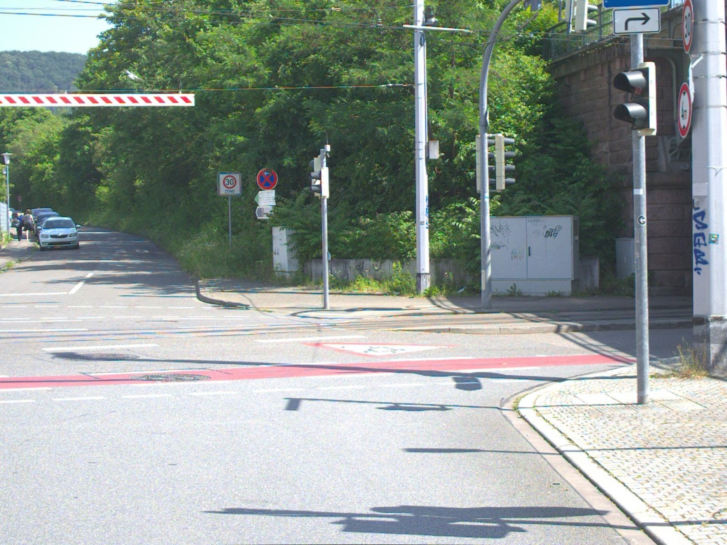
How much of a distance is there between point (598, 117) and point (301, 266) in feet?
27.1

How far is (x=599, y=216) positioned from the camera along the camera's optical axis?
34.5m

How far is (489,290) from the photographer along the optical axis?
114 feet

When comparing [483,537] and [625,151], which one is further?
[625,151]

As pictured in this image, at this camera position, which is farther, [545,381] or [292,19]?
[292,19]

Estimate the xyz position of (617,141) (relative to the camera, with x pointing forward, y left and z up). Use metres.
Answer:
(37.17, -6.05, 3.10)

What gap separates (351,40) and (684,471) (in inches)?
1107

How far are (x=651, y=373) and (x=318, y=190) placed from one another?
2061 centimetres

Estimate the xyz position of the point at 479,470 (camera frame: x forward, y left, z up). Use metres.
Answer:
(10.55, -0.79, -1.33)

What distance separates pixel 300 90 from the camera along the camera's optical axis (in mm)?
40589

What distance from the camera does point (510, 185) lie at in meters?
31.3

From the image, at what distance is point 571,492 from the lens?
9679mm

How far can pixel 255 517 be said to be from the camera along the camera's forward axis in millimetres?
8656

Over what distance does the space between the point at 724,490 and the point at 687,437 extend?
8.03 feet

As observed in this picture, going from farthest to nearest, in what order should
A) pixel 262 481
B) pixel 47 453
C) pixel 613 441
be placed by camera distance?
pixel 613 441, pixel 47 453, pixel 262 481

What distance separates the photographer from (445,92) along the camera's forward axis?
118 ft

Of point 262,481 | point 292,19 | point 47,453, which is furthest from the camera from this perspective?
point 292,19

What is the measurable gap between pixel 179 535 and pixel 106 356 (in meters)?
11.1

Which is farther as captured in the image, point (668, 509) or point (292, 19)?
point (292, 19)

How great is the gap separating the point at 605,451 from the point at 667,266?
919 inches

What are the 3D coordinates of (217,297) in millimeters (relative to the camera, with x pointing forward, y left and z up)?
(34629, 3243, -546)

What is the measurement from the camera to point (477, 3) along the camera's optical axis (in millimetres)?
36198

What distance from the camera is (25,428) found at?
12.4 metres
